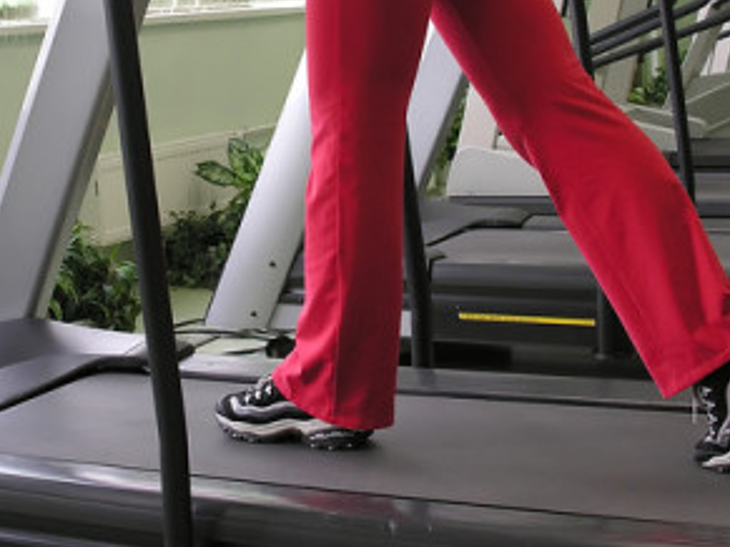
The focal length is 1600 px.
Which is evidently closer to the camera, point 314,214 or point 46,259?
point 314,214

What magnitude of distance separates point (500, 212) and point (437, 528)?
2707 millimetres

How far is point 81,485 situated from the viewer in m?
2.20

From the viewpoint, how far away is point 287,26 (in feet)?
22.6

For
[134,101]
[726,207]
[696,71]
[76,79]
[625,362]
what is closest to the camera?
[134,101]

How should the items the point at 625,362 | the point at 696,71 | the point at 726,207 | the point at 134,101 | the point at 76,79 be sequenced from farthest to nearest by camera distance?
the point at 696,71, the point at 726,207, the point at 625,362, the point at 76,79, the point at 134,101

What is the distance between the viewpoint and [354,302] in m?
2.15

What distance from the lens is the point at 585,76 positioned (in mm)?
2204

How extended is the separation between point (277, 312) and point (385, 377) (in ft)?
5.73

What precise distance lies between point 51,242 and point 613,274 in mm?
1317

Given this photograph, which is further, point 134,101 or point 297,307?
point 297,307

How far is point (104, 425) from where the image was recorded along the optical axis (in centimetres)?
254

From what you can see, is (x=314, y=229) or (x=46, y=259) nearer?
(x=314, y=229)

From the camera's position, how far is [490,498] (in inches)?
83.3

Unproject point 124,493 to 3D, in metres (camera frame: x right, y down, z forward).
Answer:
(-0.32, 0.30, 2.17)

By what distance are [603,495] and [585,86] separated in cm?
54

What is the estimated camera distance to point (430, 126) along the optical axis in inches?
171

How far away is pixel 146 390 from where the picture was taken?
9.17 ft

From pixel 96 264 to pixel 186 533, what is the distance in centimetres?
266

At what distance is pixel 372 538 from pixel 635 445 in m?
0.55

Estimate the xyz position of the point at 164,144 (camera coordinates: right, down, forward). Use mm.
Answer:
(-737, -474, 5848)

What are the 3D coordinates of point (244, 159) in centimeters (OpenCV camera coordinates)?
(-45, -43, 598)

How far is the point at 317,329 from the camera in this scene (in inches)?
86.0
